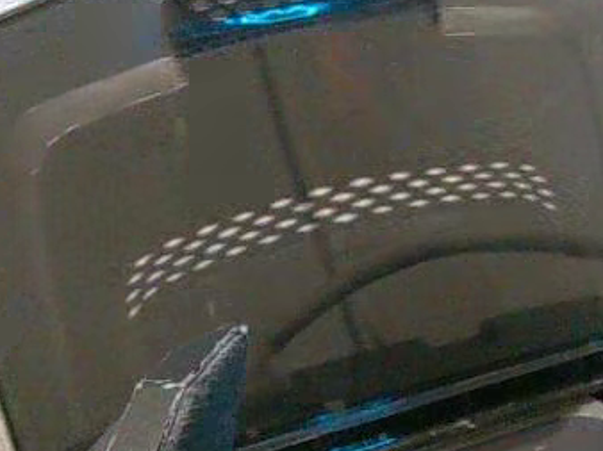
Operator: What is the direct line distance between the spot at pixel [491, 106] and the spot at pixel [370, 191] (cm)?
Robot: about 8.9 centimeters
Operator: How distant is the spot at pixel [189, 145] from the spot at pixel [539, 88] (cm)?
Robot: about 20.8 centimeters
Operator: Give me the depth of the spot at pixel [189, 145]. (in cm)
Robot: about 40.5 centimeters
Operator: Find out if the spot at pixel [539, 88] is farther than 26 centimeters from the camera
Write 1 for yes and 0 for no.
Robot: 1
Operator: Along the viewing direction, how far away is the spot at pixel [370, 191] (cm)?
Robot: about 42.1 centimeters
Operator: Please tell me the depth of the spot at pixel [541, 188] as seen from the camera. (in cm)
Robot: about 43.6 centimeters
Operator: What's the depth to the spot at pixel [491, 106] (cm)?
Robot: about 42.6 centimeters
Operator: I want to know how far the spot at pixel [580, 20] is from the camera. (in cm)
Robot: about 42.7 centimeters
